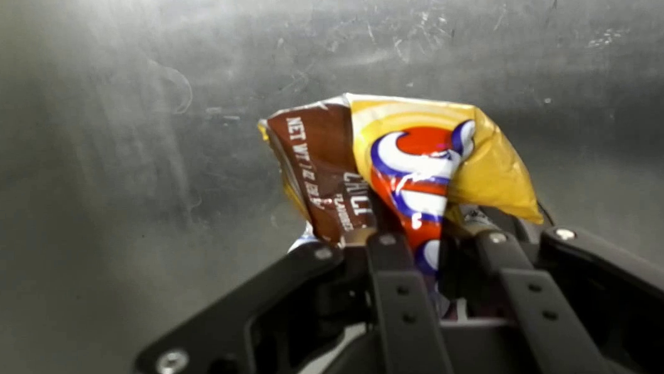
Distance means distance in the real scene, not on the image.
Distance of the spot at pixel (x=575, y=106) relative to the spot at pixel (x=512, y=264)? No need to be exact.

around 5 inches

Identify the one closer to the camera: the packet seen at (x=414, y=156) or the spot at pixel (x=575, y=106).

the packet seen at (x=414, y=156)

Give an estimate of the distance between the packet seen at (x=414, y=156) and the spot at pixel (x=151, y=334). No need to be exact.

around 9 inches

